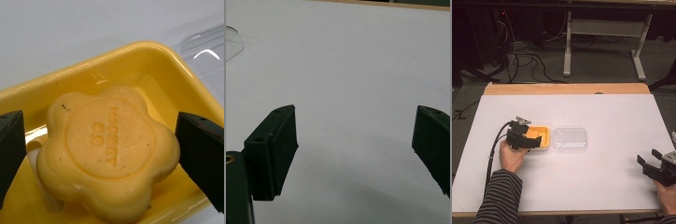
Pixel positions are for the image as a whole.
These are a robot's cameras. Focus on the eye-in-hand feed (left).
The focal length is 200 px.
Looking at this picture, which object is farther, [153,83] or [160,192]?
[153,83]

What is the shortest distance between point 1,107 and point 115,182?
0.228ft

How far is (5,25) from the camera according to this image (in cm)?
16.3

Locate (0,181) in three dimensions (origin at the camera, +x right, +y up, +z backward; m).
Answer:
(-0.038, -0.024, -0.064)

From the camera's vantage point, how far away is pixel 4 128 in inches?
2.78

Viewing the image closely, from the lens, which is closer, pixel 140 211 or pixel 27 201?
pixel 140 211

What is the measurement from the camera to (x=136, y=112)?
0.311 feet

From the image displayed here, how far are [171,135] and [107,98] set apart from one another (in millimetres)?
32

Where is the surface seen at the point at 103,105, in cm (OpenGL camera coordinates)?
(-0.4, 0.3, -9.3)

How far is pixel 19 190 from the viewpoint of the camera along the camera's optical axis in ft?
0.349

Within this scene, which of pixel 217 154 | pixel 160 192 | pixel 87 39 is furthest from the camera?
pixel 87 39

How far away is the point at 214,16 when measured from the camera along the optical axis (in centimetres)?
20.5

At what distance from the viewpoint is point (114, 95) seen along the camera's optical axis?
0.319 feet

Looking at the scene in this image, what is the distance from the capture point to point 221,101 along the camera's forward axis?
163mm

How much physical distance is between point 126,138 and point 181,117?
25 millimetres

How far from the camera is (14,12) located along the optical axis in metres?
0.171
